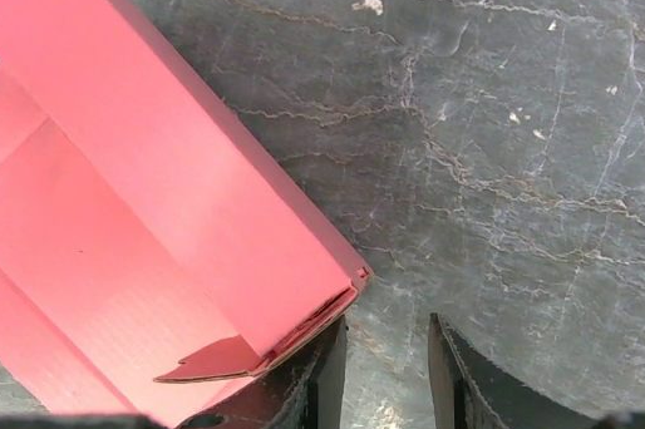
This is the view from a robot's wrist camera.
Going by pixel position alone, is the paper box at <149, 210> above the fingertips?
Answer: yes
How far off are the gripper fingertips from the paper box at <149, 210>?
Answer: 75 mm
